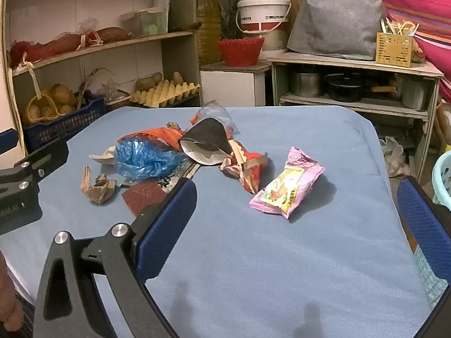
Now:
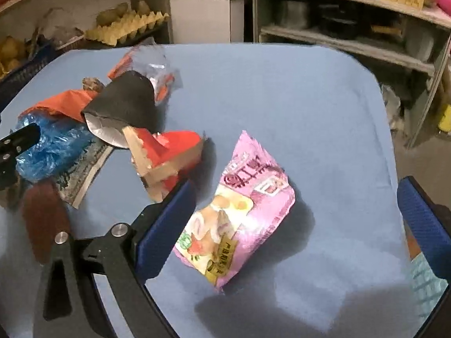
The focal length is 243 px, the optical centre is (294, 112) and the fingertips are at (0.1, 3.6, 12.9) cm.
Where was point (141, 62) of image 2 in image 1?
[213, 114]
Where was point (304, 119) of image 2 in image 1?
[324, 144]
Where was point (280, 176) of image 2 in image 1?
[315, 163]
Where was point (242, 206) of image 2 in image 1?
[299, 170]
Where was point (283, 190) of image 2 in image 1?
[319, 165]
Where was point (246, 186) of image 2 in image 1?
[299, 165]
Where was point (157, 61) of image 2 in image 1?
[223, 115]
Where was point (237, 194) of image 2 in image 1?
[296, 167]
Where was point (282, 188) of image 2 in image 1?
[318, 165]
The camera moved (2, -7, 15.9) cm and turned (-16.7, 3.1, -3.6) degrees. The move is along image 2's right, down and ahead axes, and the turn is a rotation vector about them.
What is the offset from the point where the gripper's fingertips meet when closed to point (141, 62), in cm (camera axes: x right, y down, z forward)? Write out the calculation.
Match in image 1: (213, 114)
Lens distortion: too large to triangulate
Depth by eye ~ 26.3 cm
Right of the camera ~ -19.6 cm
Down from the camera ~ -6.4 cm
From the fingertips = (right, down, depth) - fingertips = (-19.6, -6.4, 26.3) - (0.1, 3.6, 12.9) = (-19.7, -10.0, 13.4) cm
Would closing now pinch that exact spot? no
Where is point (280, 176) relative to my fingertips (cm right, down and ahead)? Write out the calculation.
Match in image 1: (315, 163)
Lens distortion: small
Without the rotation = (315, 163) rotated by (16.7, -3.1, 3.6) degrees = (300, 92)
Shift in y = 92 - 176 = -84 px
Pixels from centre = 92 - 112 = -20 px
Depth = (focal length * move down - pixels from centre * move ahead) / shift = (243 * (-7) - (-20) * 15.9) / (-84) = (-1701 - (-318)) / (-84) = -1383 / (-84) = 16.5 cm
Right of the camera = (x - centre x) * depth / focal length = (280 - 294) * 16.5 / 243 = -1.0 cm
Down from the camera = (y - centre y) * depth / focal length = (176 - 112) * 16.5 / 243 = 4.3 cm
From the fingertips = (right, down, depth) - fingertips = (-1.0, 4.3, 16.5) - (0.1, 3.6, 12.9) = (-1.1, 0.7, 3.6) cm
Would closing now pinch that exact spot? no
